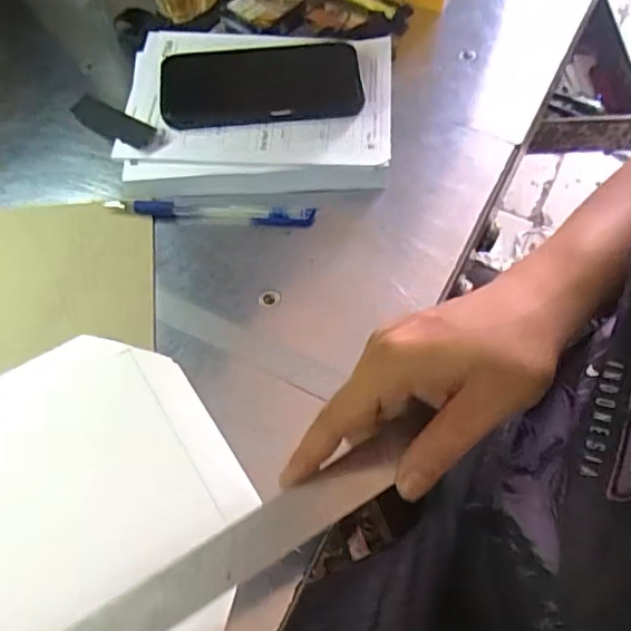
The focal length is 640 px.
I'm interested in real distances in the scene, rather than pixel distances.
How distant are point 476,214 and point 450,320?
0.614ft

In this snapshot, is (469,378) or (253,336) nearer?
(469,378)

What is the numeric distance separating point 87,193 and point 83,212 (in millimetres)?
16

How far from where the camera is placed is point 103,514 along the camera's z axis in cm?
38.9

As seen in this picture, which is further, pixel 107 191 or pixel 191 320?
pixel 107 191

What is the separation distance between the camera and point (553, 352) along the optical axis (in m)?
0.328

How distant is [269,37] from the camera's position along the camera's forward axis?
1.831 ft

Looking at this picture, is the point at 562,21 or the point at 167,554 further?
the point at 562,21

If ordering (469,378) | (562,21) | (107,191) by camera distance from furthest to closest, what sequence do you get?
(562,21) > (107,191) > (469,378)

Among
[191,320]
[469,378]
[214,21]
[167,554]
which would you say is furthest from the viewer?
[214,21]

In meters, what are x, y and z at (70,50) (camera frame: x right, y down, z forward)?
(-0.284, -0.307, 0.747)

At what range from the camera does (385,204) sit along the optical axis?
49.8 cm

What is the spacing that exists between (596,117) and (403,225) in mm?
373

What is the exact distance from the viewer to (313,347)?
449 mm

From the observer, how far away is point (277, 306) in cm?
46.5

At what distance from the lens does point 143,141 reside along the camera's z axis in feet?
1.664

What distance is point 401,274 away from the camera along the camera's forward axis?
47.4 centimetres

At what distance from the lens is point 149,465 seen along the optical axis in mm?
402

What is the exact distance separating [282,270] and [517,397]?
21.5 centimetres

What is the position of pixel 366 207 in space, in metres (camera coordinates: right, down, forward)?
(0.039, -0.083, 0.499)

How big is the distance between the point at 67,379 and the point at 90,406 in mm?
25

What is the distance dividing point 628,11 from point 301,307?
164.6cm

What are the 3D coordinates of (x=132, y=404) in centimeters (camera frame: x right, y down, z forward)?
(-11.9, 5.8, 41.9)
